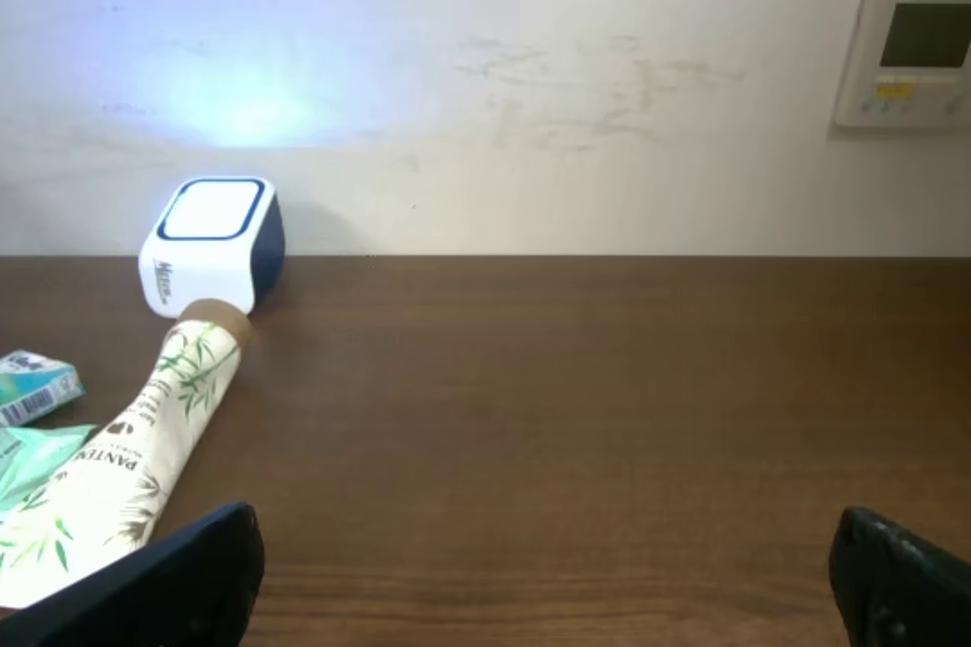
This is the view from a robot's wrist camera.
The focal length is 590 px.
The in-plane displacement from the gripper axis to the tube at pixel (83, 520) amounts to 21.7 cm left and 12.7 cm down.
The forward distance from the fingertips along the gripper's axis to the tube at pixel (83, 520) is 13.5 cm.
